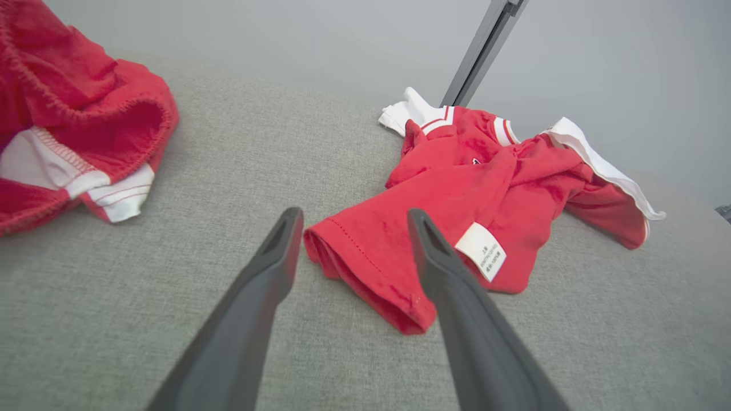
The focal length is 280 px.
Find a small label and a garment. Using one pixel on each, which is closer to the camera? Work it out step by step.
Small label: at (478, 244), depth ~ 18.1 cm
Garment: at (488, 180), depth ~ 21.5 cm
Compare the depths: 18.1 < 21.5
Answer: small label
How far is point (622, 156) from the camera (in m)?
0.748
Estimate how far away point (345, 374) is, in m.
0.148
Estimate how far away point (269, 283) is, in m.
0.074
